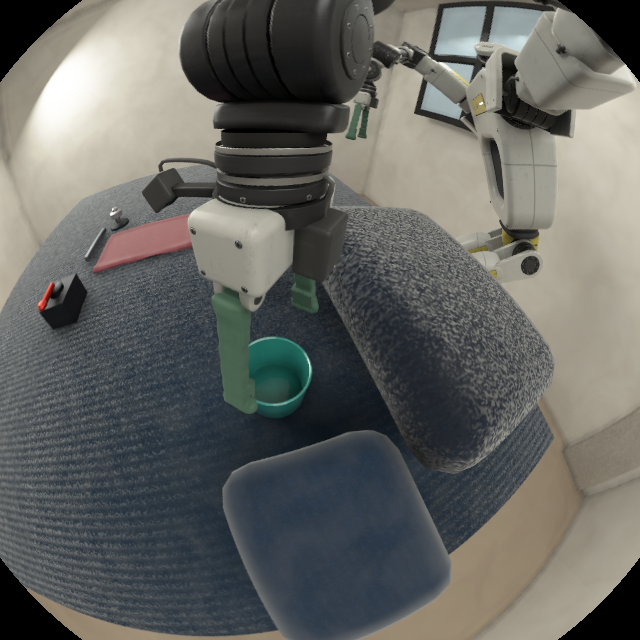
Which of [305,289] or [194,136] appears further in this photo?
[194,136]

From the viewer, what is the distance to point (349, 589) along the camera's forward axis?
0.098m

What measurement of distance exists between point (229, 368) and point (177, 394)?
0.210m

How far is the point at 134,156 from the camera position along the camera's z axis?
144.9 cm

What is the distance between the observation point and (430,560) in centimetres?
11.4

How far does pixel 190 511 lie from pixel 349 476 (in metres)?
0.222

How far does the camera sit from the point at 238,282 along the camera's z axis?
0.114 metres

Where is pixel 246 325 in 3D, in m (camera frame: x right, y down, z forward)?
(-0.045, 0.003, 0.142)

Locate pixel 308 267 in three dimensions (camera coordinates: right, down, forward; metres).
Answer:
(-0.007, -0.030, 0.135)

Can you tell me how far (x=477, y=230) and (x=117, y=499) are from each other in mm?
2243

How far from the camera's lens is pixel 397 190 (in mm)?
2257

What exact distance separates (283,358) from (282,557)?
10.06 inches

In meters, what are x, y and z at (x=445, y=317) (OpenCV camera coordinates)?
(0.137, -0.003, 0.238)

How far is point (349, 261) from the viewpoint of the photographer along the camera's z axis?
29.9 centimetres

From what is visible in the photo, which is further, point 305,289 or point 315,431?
point 315,431

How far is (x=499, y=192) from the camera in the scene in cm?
61.7

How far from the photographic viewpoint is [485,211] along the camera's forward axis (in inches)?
54.94

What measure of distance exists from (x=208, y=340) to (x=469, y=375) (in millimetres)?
372

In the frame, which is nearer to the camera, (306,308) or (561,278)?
(306,308)

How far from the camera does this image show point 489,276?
31.6cm

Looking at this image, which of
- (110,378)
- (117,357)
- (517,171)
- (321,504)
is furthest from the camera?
(517,171)

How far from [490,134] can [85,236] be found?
4.539 feet

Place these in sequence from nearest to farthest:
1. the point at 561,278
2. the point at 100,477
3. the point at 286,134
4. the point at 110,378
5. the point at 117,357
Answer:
the point at 286,134
the point at 100,477
the point at 110,378
the point at 117,357
the point at 561,278
